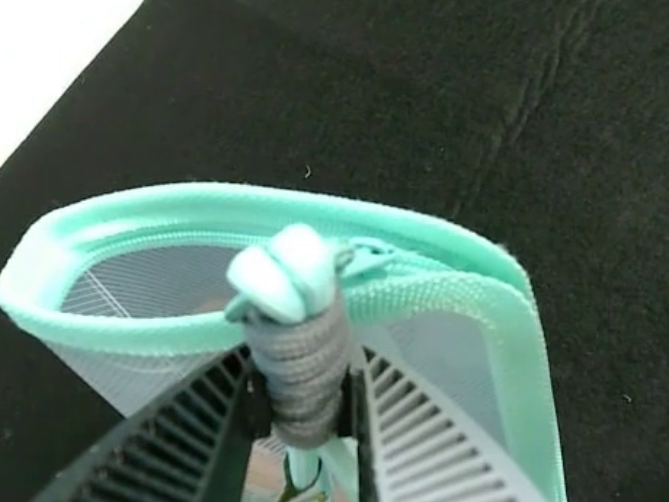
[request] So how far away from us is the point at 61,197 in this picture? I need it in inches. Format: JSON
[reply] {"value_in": 16.3}
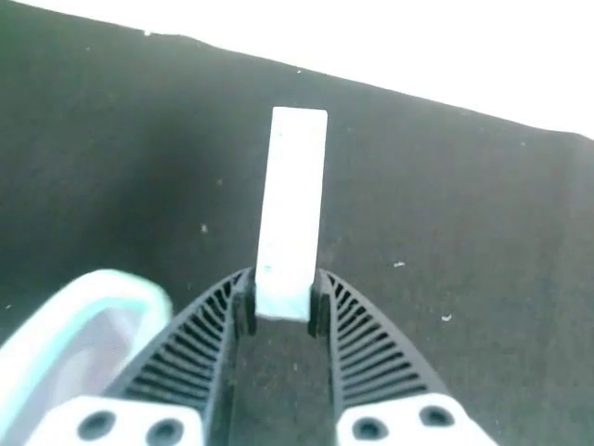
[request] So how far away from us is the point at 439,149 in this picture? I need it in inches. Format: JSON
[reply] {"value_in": 17.0}
